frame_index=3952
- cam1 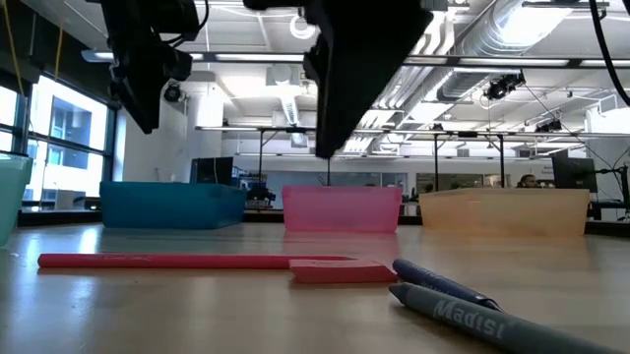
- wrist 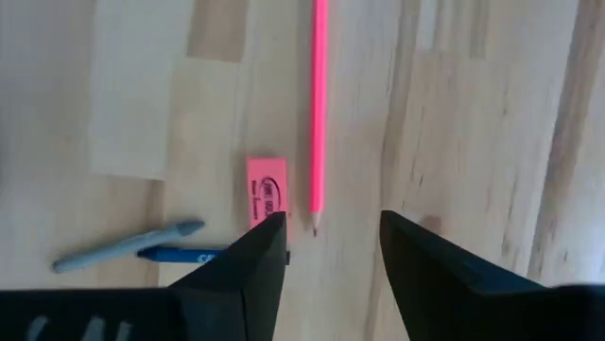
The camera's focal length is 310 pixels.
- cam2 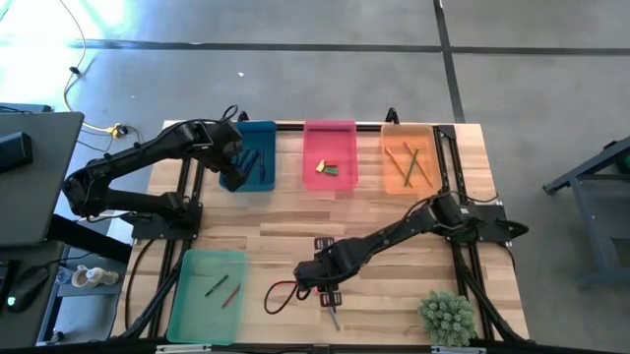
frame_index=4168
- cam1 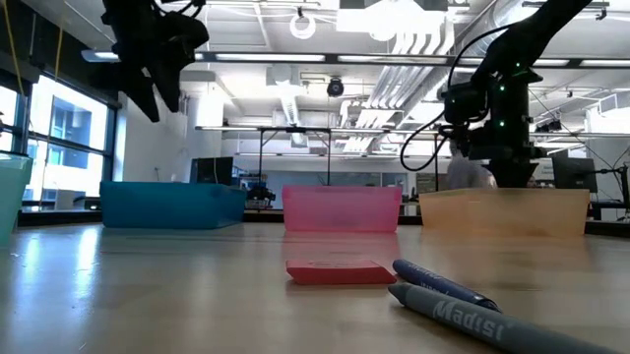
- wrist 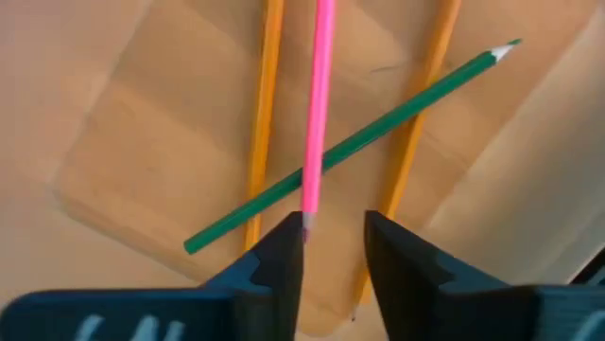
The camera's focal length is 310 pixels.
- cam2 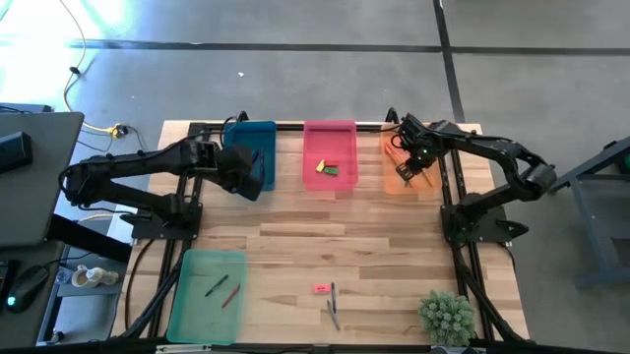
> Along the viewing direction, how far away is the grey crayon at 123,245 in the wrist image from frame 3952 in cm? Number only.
17.0
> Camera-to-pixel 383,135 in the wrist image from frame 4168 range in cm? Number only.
15.1
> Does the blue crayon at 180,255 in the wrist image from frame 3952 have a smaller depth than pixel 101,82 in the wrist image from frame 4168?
no
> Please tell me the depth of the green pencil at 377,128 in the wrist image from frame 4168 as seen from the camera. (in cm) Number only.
14.5
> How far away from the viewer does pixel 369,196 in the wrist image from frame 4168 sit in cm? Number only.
15.9
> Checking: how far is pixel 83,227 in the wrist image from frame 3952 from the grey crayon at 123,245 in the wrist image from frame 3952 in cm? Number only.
2.5
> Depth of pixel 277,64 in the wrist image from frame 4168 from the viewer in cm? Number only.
13.6
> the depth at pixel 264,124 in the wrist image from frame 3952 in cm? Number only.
16.9
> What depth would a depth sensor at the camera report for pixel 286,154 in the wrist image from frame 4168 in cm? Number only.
14.8
